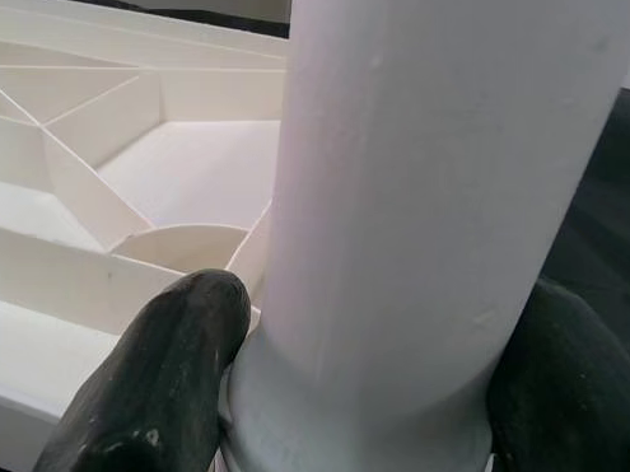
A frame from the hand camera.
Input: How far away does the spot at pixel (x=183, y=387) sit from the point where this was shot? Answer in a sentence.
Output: Its depth is about 2.4 inches.
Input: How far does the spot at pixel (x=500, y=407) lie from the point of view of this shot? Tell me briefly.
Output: 2.9 inches.
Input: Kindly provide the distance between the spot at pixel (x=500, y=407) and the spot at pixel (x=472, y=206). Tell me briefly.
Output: Straight line: 1.3 inches.
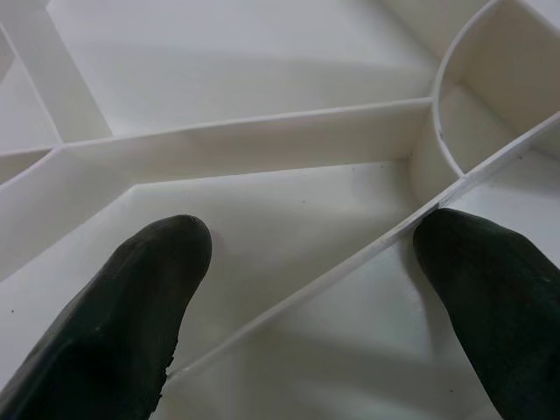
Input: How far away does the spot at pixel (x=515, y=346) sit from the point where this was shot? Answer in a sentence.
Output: Its depth is about 2.4 inches.
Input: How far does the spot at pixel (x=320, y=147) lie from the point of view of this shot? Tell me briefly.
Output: 4.2 inches.
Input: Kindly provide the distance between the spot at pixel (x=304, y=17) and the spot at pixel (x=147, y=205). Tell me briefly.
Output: Straight line: 3.5 inches.
